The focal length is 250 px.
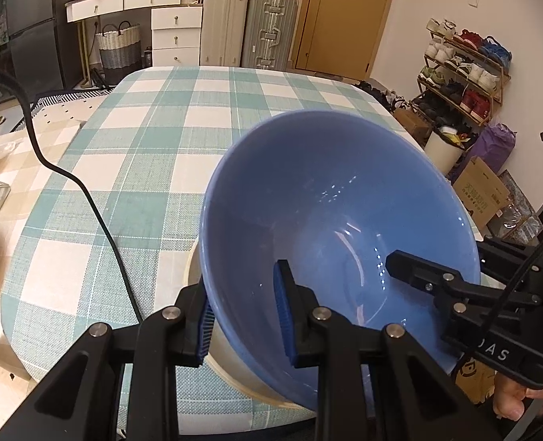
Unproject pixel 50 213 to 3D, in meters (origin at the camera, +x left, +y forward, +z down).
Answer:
(0.324, 0.251, -0.001)

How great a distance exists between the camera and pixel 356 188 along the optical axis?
20.4cm

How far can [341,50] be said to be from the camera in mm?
2483

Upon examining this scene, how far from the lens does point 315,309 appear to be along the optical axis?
0.09m

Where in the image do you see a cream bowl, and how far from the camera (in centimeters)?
(226,363), 18.4 centimeters

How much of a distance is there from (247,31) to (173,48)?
0.68m

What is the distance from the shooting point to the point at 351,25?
7.216ft

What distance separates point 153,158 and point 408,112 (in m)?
2.22

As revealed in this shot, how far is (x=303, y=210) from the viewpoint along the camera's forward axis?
197 mm

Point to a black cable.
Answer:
[94,208]

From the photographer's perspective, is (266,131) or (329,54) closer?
(266,131)

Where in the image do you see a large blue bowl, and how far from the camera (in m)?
[334, 208], 0.205 m

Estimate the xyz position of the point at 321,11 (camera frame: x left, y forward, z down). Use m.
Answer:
(-0.670, 2.031, -2.398)

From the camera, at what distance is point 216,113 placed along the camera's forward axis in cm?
48.7

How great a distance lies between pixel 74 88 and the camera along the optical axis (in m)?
1.59

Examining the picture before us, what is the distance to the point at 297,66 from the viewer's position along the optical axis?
2577 millimetres

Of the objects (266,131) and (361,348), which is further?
(266,131)

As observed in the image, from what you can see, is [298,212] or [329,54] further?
[329,54]

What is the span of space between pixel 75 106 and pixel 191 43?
3.782 ft

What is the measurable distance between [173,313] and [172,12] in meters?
2.25
